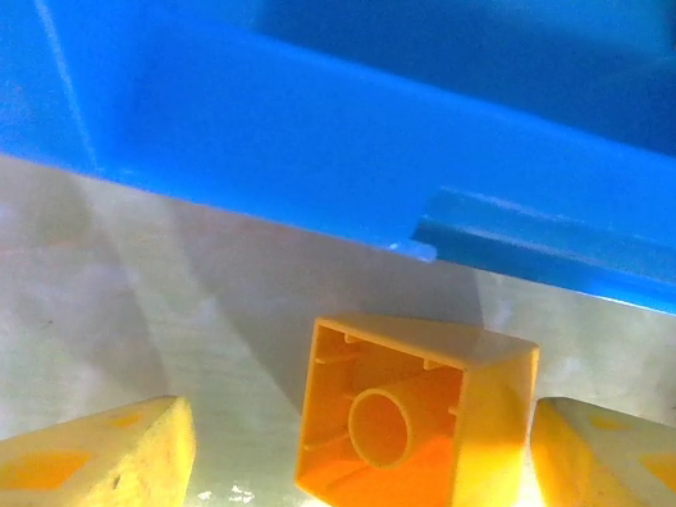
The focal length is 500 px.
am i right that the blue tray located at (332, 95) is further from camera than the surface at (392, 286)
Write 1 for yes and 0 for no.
0
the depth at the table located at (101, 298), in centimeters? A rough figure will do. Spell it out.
ten centimetres
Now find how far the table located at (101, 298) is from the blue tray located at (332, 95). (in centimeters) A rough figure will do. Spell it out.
seven centimetres
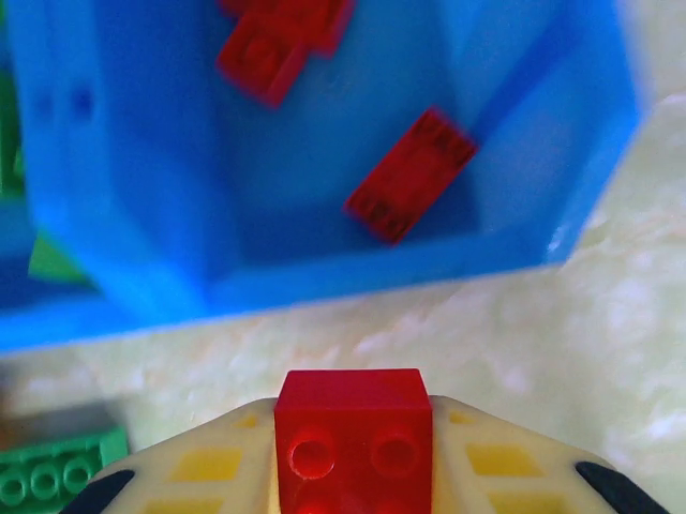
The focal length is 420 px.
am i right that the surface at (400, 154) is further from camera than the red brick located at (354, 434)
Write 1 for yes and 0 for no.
1
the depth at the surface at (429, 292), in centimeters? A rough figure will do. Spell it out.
twenty-two centimetres
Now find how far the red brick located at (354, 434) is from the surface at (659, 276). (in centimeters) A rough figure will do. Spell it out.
twenty-one centimetres
